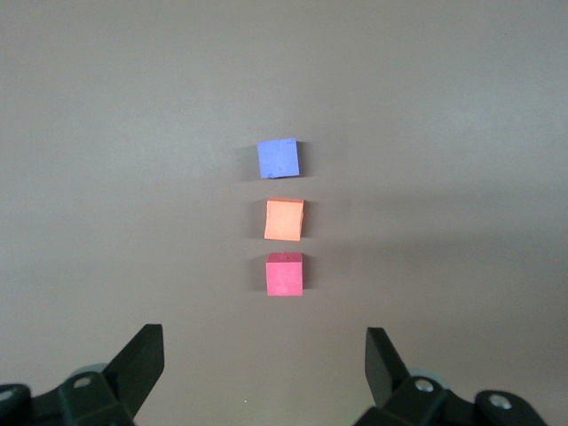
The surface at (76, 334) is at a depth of 26.8 inches.
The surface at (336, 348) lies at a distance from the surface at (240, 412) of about 9.4 inches.
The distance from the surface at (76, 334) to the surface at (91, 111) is 17.1 inches.
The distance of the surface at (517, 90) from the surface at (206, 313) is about 26.6 inches.
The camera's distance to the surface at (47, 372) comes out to 27.4 inches.
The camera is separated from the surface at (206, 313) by 26.0 inches.
